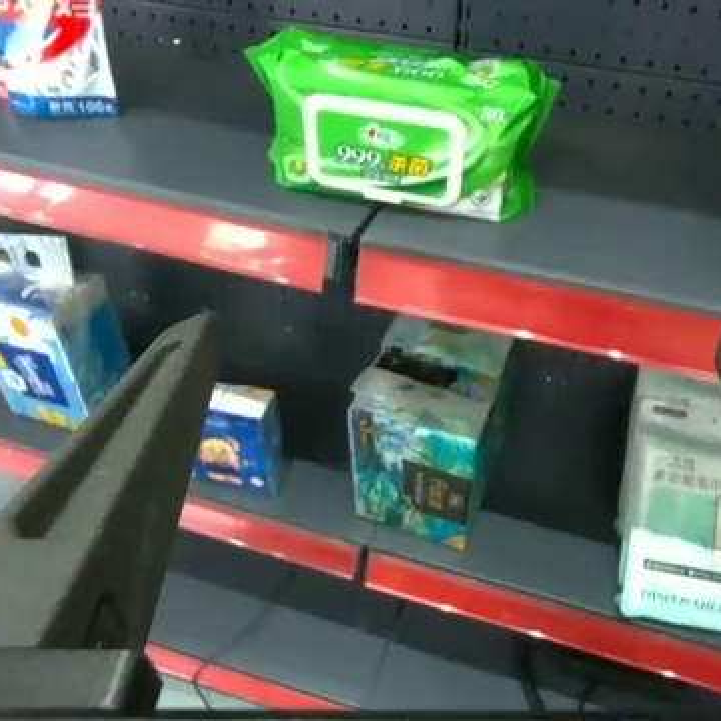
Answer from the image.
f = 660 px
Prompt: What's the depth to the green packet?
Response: 17.2 inches

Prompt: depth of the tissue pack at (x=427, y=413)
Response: 24.1 inches

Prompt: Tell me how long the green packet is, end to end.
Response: 7.1 inches

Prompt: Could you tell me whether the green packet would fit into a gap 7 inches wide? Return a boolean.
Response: True

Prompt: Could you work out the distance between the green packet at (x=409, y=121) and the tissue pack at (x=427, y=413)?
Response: 10.7 inches

